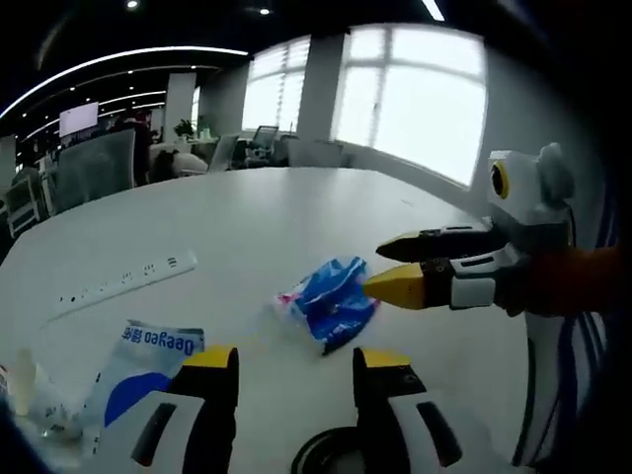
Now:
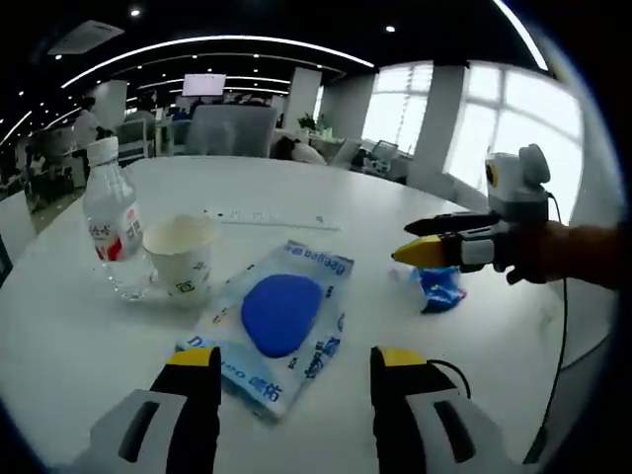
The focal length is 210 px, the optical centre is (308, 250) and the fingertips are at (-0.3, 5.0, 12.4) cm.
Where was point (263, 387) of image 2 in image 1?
out of view
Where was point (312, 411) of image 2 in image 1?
out of view
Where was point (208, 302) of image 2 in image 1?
[82, 431]
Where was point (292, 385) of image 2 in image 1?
out of view
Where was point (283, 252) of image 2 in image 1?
[124, 342]
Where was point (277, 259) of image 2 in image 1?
[120, 355]
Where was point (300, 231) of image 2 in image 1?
[153, 289]
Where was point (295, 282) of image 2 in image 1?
[143, 385]
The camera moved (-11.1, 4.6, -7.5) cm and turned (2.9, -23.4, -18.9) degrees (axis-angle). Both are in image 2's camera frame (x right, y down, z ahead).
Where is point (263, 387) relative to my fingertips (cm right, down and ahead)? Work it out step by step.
Same point in image 1: out of view, so can't triangulate
Depth by eye ≈ 14.6 cm
Right of the camera ≈ -3.8 cm
Down from the camera ≈ 11.5 cm
From the fingertips = (right, down, depth) - fingertips = (-3.8, 11.5, 14.6) - (-0.3, 5.0, 12.4) = (-3.5, 6.5, 2.2) cm
Would closing now pinch that exact spot? no
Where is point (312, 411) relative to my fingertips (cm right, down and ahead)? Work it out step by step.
Same point in image 1: out of view, so can't triangulate
Depth by eye ≈ 14.2 cm
Right of the camera ≈ 0.4 cm
Down from the camera ≈ 13.9 cm
From the fingertips = (right, down, depth) - fingertips = (0.4, 13.9, 14.2) - (-0.3, 5.0, 12.4) = (0.7, 8.9, 1.8) cm
Would closing now pinch that exact spot? no
